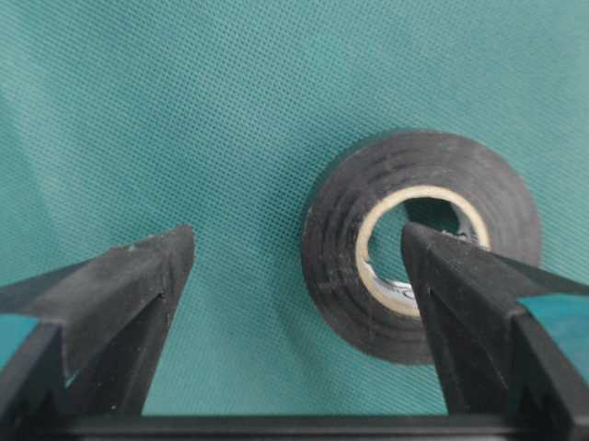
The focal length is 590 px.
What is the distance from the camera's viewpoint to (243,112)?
0.566 feet

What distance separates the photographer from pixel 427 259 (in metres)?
0.137

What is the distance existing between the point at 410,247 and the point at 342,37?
64 millimetres

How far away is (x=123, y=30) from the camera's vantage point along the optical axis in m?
0.168

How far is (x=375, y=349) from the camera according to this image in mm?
165

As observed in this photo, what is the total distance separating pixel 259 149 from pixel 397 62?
0.047 m

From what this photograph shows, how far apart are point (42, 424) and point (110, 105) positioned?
0.345 ft

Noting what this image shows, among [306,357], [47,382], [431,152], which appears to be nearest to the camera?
[47,382]

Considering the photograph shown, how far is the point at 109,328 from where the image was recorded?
113 millimetres

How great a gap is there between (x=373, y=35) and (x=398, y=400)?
0.114 meters

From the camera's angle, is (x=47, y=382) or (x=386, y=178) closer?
(x=47, y=382)

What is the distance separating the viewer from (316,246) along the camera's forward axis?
6.32 inches

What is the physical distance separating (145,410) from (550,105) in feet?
0.514

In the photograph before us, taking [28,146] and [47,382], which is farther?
[28,146]

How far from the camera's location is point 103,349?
13.4 cm

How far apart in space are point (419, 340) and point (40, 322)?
106mm

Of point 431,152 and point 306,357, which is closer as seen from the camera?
point 431,152

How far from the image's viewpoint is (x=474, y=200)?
0.158 m

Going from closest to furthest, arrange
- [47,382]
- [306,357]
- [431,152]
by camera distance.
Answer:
[47,382] → [431,152] → [306,357]

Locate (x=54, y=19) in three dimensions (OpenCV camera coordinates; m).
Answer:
(-0.066, -0.057, 0.167)

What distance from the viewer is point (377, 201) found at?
158 mm

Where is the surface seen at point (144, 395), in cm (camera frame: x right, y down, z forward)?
(-3.3, 4.2, 13.7)

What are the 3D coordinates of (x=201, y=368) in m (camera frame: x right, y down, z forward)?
(-0.027, 0.049, 0.186)
